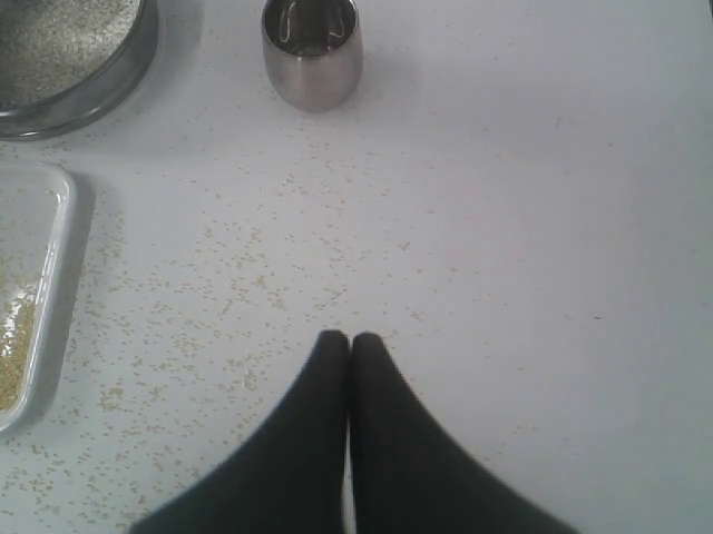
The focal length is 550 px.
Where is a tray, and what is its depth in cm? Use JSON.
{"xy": [38, 197], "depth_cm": 43.0}
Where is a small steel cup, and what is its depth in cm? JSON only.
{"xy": [323, 82], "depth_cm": 41.5}
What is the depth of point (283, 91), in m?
0.438
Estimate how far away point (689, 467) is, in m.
0.361
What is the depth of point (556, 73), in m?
0.470
